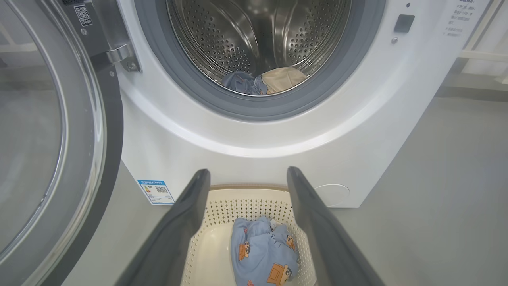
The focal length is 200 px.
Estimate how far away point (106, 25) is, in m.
0.249
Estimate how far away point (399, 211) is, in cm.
53.7
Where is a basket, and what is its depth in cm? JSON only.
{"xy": [247, 203], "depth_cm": 47.7}
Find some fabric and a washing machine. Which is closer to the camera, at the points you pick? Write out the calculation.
Fabric: pixel (263, 247), depth ~ 40.5 cm
Washing machine: pixel (99, 68), depth ~ 24.3 cm
Comparison: 24.3 < 40.5
Answer: washing machine
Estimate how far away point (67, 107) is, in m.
0.189
